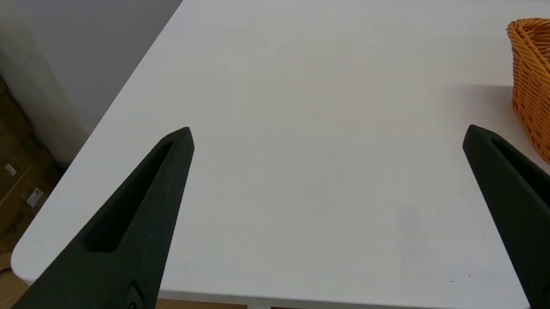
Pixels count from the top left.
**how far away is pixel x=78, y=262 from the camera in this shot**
7.3 cm

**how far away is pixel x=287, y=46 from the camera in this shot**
52.1 cm

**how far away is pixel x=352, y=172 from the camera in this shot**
35.4 cm

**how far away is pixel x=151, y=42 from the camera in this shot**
84.9 cm

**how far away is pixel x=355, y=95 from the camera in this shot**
43.9 cm

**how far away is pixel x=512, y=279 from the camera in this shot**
27.3 cm

